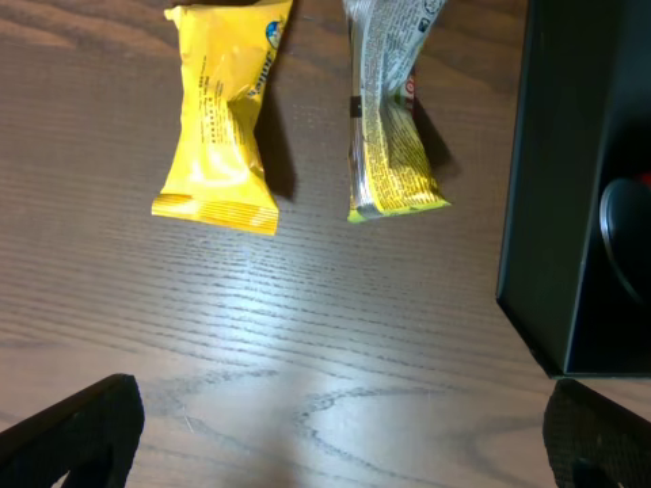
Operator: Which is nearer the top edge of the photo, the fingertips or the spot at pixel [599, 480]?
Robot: The fingertips.
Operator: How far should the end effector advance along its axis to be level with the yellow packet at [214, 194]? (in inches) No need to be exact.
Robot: 5 inches forward.
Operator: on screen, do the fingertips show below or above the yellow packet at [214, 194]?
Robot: Below.
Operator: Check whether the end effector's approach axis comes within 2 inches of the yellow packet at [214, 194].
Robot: No
